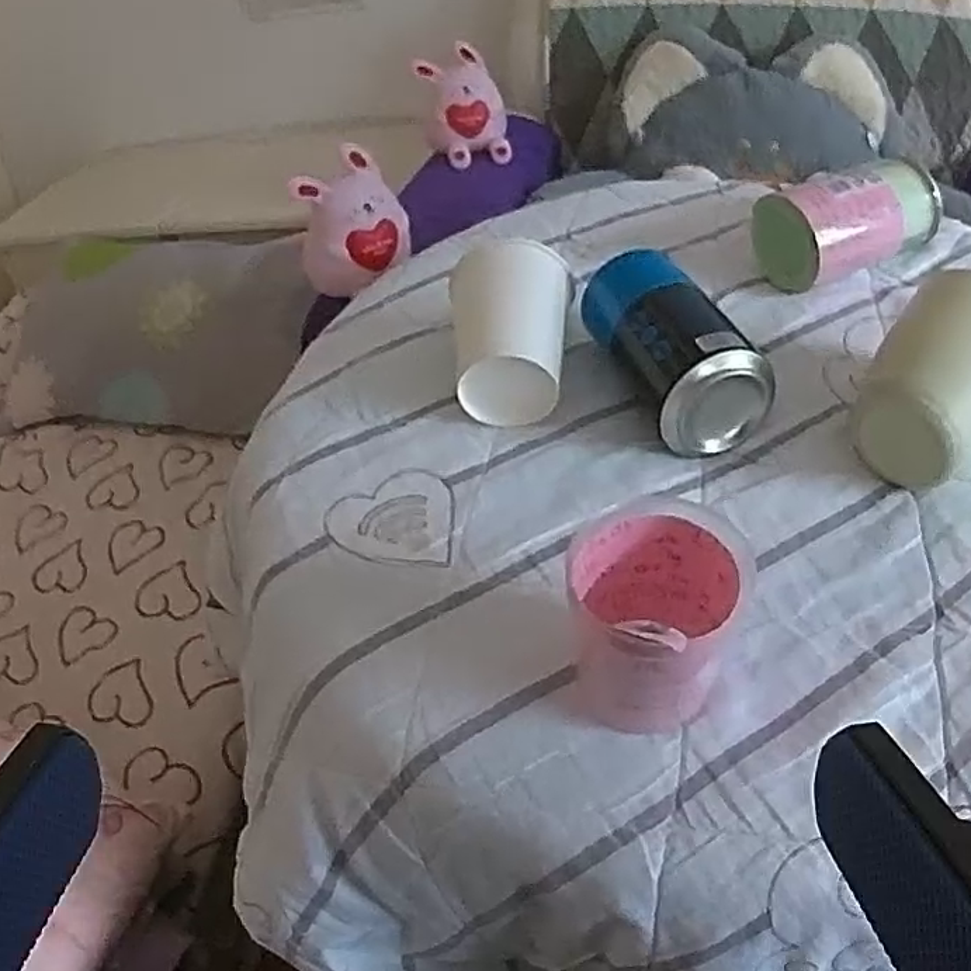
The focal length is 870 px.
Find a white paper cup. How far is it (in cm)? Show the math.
Location: (507, 332)
Edge pixels: (453, 333), (565, 333)
Size in the image = 565 - 453 = 112 px
Real size ≈ 5.8 cm
Depth = focal length * real size / size in the image = 870 * 5.8 / 112 = 45.1 cm
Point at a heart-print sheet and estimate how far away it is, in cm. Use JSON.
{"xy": [23, 571], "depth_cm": 105.4}
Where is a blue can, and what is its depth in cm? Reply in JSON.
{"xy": [676, 367], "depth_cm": 39.2}
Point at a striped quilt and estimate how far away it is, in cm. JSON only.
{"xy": [964, 627], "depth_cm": 31.5}
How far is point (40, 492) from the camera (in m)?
1.166
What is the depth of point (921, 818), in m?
0.082
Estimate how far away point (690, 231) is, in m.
0.587
